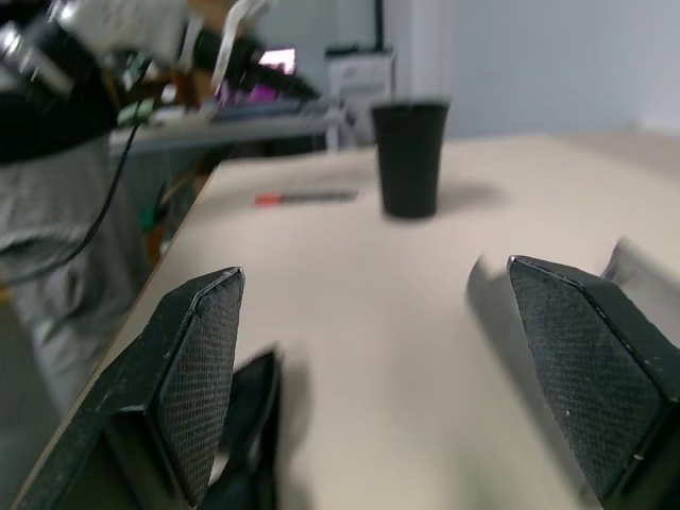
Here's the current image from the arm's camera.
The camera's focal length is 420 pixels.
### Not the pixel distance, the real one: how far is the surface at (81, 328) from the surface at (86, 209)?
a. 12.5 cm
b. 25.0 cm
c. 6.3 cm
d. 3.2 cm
b.

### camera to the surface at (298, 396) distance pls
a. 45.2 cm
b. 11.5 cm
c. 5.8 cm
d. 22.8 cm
d.

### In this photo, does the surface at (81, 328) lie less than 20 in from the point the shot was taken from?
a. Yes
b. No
b.

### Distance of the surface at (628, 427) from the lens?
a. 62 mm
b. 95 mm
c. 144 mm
a.

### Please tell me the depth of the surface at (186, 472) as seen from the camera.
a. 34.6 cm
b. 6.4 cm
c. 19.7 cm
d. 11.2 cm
b.

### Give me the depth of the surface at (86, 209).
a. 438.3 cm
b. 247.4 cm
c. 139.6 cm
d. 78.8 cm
d.

